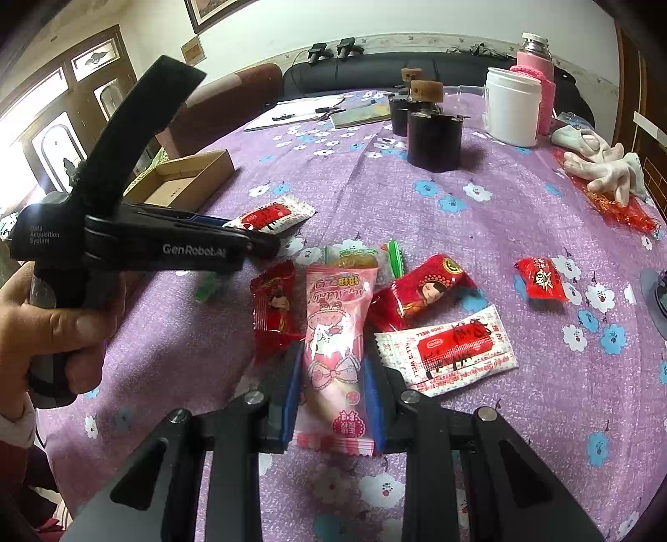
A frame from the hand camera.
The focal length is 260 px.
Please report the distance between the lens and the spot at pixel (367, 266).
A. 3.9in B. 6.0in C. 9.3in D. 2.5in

B

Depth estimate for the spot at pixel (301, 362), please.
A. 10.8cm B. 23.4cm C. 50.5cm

A

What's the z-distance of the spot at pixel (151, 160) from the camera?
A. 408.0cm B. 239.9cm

B

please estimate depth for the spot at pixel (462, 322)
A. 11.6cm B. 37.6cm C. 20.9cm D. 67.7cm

A

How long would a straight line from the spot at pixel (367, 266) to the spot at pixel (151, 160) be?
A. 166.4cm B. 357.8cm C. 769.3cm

B

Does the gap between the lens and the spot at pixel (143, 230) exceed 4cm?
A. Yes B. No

A

